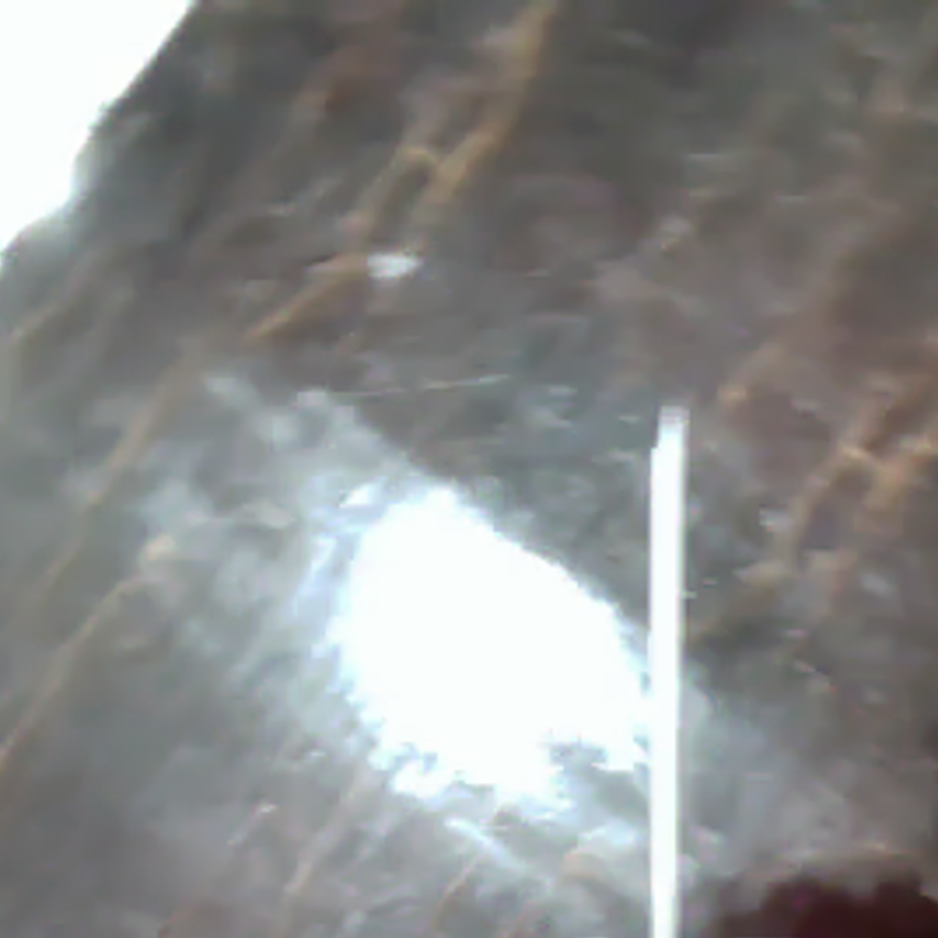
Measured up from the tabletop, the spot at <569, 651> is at 0.0 cm.
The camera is 42.5 cm above the tabletop.
